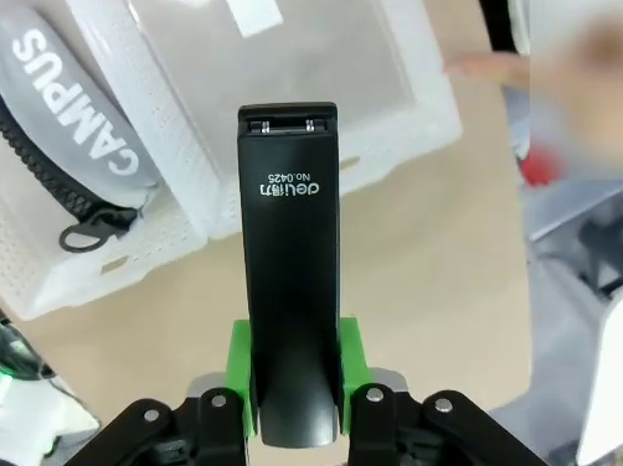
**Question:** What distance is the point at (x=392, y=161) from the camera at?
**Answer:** 328 mm

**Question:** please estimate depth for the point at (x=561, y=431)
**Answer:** 2369 mm

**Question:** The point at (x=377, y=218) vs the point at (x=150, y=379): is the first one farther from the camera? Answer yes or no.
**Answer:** no

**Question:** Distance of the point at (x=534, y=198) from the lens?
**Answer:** 1393 mm

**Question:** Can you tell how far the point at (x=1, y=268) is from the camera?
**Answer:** 354 mm

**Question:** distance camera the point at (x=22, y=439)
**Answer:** 555 mm

